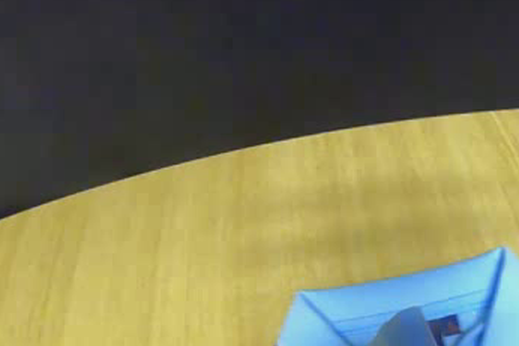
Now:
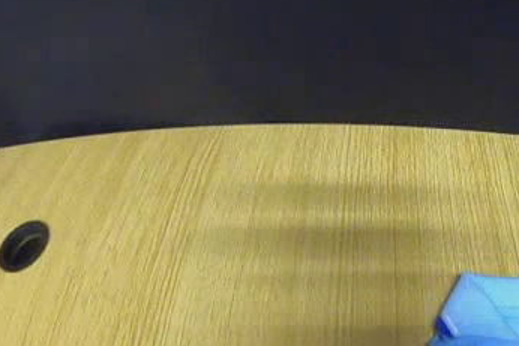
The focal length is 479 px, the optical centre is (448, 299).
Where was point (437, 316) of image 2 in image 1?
[274, 345]
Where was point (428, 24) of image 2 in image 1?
[219, 41]
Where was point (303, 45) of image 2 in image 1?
[117, 96]
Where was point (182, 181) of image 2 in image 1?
[59, 251]
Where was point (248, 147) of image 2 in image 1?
[110, 203]
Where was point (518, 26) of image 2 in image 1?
[309, 15]
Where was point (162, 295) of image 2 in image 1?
out of view
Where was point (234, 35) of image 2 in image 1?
[56, 104]
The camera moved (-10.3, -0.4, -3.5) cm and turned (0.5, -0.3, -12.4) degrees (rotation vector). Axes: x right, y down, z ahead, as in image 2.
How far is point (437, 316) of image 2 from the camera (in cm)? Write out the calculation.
Match in image 1: (274, 345)
Lens distortion: too large to triangulate
Depth by eye: about 33.9 cm
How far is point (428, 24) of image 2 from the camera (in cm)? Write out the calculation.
Match in image 1: (219, 41)
Lens distortion: too large to triangulate
Depth by eye: about 31.9 cm
